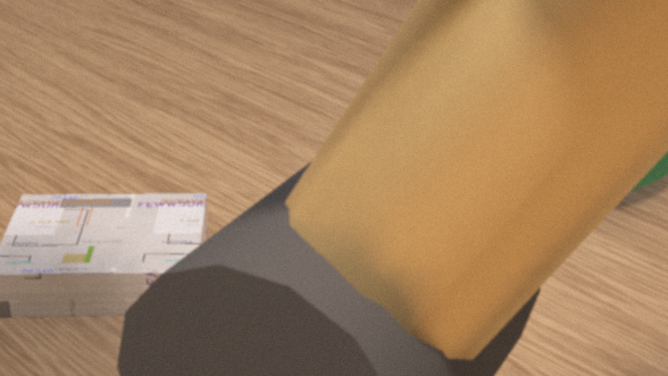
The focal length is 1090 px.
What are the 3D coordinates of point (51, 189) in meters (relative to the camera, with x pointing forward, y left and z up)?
(0.871, 0.222, -0.001)

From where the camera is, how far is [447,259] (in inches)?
11.25

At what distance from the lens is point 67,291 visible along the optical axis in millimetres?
703

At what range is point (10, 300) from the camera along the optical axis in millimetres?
704

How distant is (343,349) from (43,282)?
44.8cm

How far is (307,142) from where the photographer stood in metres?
0.956

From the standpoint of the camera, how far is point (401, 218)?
28.5 centimetres

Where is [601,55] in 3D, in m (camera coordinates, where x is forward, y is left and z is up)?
(0.242, -0.060, 0.030)

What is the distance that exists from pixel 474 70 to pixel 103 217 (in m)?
0.540

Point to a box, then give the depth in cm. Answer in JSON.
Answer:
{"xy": [90, 251], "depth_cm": 72.0}

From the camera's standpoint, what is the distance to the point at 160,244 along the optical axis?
28.70 inches

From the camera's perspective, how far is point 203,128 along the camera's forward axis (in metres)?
0.978

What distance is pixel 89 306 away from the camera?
0.708m
